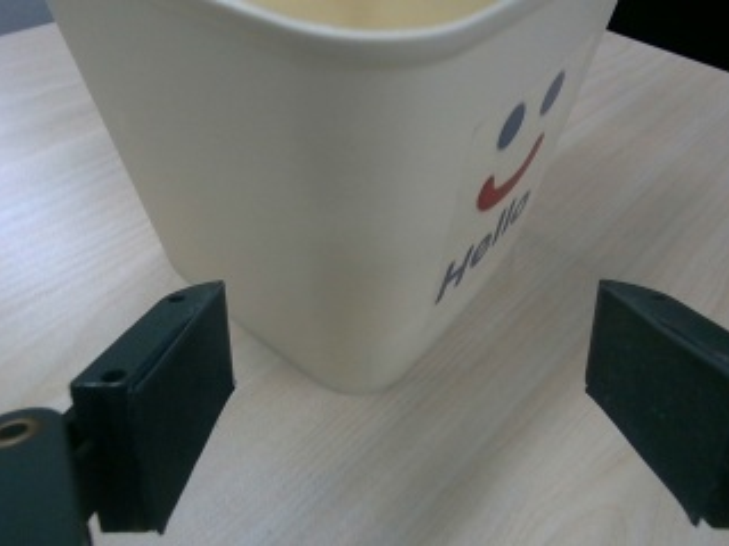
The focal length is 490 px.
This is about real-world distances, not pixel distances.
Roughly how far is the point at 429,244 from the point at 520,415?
0.300ft

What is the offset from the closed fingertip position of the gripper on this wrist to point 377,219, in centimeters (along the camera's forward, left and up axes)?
(1.4, 0.9, 2.0)

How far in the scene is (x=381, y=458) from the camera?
0.594 feet

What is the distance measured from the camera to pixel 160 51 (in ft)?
0.394

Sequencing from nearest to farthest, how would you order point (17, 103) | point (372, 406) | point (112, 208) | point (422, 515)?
point (422, 515), point (372, 406), point (112, 208), point (17, 103)

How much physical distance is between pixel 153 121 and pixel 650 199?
0.885ft

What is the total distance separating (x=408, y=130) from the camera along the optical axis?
0.344 feet

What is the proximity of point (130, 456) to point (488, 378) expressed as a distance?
16.3 cm

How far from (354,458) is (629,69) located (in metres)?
0.383

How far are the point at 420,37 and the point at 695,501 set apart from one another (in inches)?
3.35

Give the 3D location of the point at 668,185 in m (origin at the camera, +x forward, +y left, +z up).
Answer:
(0.296, -0.185, 0.053)

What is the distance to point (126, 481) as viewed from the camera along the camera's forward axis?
0.217ft

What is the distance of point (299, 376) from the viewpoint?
20.2cm

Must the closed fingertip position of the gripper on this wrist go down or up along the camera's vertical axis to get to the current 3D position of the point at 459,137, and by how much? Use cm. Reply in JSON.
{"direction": "up", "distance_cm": 3.9}

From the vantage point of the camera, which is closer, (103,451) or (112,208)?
(103,451)

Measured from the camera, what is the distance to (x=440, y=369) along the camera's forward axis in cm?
20.6

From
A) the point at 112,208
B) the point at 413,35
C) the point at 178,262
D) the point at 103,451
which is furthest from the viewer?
the point at 112,208

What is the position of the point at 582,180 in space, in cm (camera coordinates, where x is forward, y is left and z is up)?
(29.6, -13.2, 5.6)

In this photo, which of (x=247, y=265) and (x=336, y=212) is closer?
(x=336, y=212)

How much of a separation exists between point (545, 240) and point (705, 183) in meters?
0.125

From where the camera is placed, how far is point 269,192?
5.19 inches

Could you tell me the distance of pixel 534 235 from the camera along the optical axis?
0.263 metres

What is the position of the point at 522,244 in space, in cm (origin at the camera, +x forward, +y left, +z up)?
(25.7, -8.3, 1.5)

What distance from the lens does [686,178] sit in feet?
0.989

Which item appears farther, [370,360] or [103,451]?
[370,360]

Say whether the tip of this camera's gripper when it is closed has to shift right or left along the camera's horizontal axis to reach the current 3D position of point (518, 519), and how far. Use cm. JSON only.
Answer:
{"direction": "right", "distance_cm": 4.1}

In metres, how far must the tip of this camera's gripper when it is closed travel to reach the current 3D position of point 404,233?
0.028
